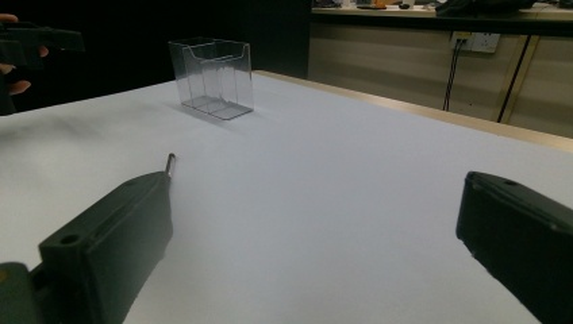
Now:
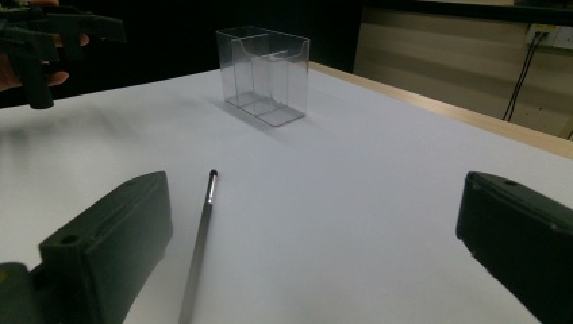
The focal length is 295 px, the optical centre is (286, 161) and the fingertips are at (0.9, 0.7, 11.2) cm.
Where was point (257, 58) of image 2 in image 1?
[205, 62]
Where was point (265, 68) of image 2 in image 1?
[214, 70]
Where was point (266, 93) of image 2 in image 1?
[217, 95]
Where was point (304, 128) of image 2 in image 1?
[254, 121]
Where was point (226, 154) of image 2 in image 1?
[184, 145]
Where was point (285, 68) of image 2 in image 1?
[232, 70]
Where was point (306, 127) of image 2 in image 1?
[255, 120]
